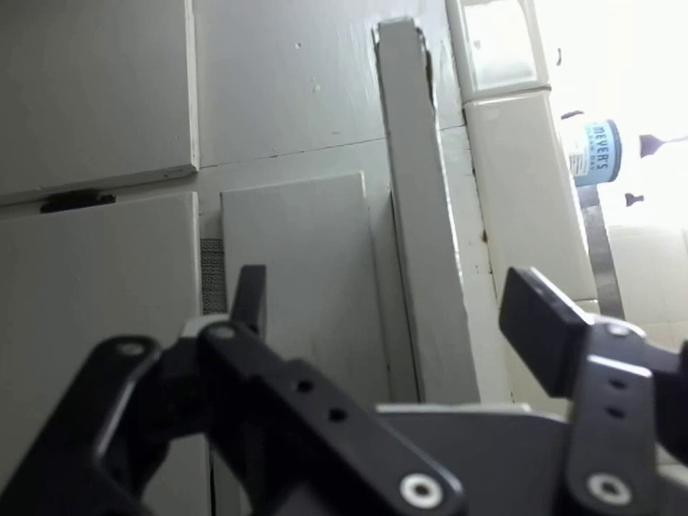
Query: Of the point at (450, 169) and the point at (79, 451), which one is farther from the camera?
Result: For the point at (79, 451) versus the point at (450, 169), the deeper object is the point at (450, 169).
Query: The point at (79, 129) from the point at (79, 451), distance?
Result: The distance separating the point at (79, 129) and the point at (79, 451) is roughly 0.436 m.
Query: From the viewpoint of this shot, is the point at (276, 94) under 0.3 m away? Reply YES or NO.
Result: NO
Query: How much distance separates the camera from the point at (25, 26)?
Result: Measured from the camera, the point at (25, 26) is 0.489 m away.
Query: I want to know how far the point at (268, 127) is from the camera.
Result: From where the picture was taken, the point at (268, 127) is about 0.438 m away.
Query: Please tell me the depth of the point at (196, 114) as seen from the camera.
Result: The point at (196, 114) sits 0.446 m from the camera.
